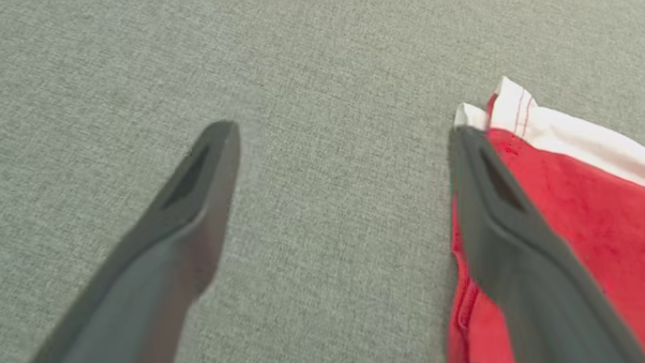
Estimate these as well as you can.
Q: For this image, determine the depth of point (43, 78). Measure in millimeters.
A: 220
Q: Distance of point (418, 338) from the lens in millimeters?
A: 202
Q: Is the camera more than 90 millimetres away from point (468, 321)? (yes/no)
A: yes
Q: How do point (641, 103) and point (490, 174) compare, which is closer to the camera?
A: point (490, 174)
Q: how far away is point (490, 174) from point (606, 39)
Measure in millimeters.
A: 314
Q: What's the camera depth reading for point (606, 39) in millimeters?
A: 341
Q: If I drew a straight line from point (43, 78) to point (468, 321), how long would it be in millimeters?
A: 199
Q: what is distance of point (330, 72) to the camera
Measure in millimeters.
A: 257
